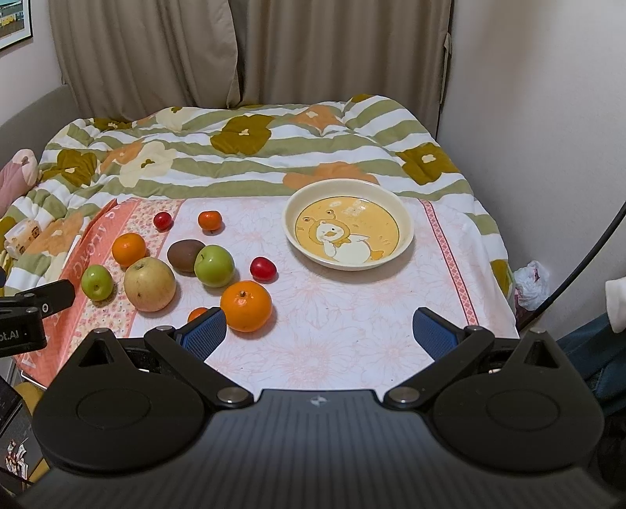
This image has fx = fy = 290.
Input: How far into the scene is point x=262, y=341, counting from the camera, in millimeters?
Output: Roughly 324 mm from the viewpoint.
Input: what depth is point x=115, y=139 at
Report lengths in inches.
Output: About 43.8 in from the camera.
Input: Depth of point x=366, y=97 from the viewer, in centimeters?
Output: The depth is 116.3 cm.
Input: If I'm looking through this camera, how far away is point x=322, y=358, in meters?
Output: That's 0.311 m.
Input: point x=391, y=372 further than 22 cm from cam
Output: Yes.
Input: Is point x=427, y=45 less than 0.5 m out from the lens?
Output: No.
